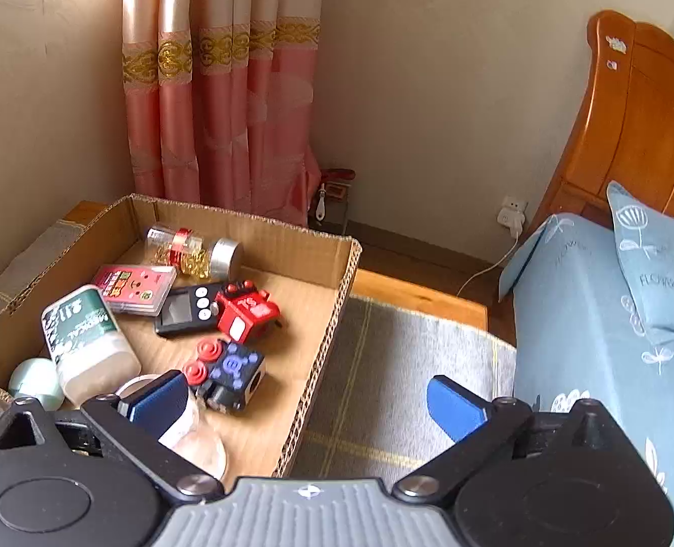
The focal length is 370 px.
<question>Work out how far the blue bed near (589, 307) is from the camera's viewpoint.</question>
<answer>62.8 cm</answer>
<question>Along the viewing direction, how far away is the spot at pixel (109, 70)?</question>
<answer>43.4 cm</answer>
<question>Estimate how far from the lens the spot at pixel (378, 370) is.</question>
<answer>32.5 cm</answer>
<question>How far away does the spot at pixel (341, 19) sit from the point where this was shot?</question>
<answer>88.9 cm</answer>
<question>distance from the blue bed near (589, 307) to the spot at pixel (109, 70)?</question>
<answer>94.7 cm</answer>
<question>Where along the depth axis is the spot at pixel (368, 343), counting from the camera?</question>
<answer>34.5 cm</answer>
